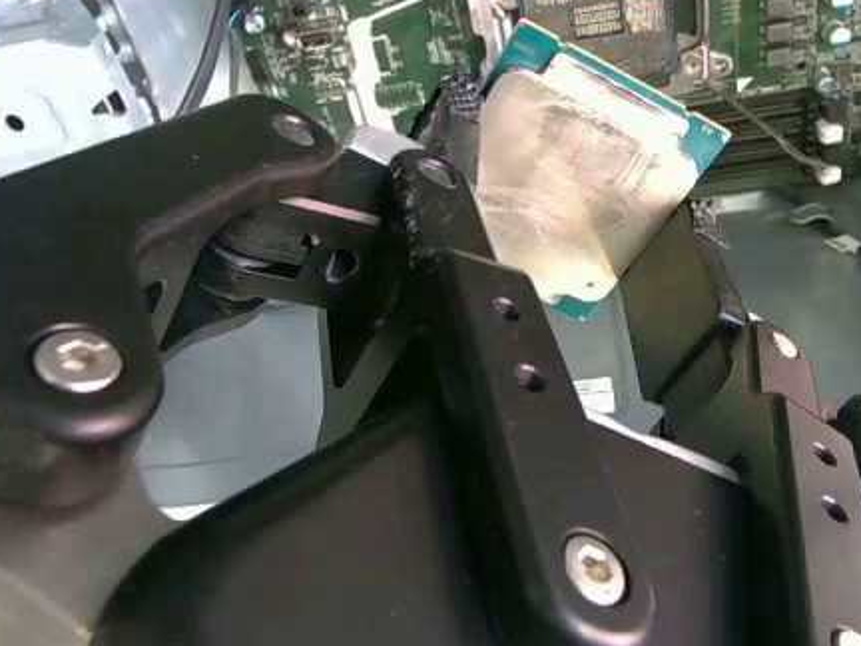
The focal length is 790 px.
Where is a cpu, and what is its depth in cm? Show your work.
Pixel: (578, 186)
Opposite edges: (478, 123), (659, 228)
Size in the image = √((659 − 478)² + (228 − 123)²) = 209 px
Physical size ≈ 3.9 cm
Distance = focal length × physical size / size in the image = 790 × 3.9 / 209 = 14.7 cm
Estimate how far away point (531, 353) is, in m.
0.083
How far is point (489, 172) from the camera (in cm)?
14.5
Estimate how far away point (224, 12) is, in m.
0.285
